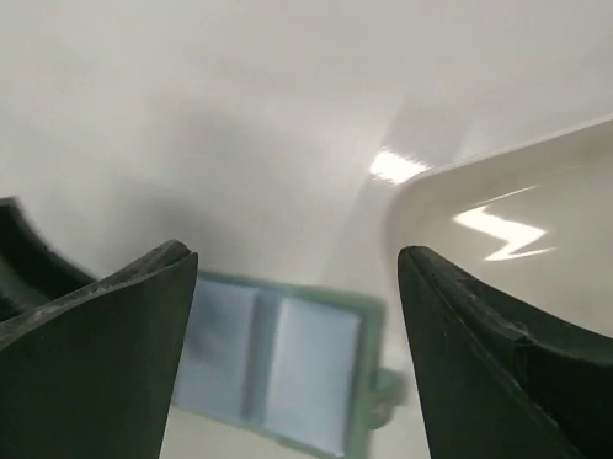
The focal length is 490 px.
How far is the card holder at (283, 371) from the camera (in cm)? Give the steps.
Physical span: about 10.7 cm
Edge pixels: (277, 441), (312, 287)
Span in the image = sqrt((312 - 277)^2 + (441 - 287)^2) = 158 px
Distance from the camera = focal length * physical span / span in the image = 490 * 10.7 / 158 = 33.2 cm
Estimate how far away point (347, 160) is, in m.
0.335
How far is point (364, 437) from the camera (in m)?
0.302
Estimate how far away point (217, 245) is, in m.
0.369
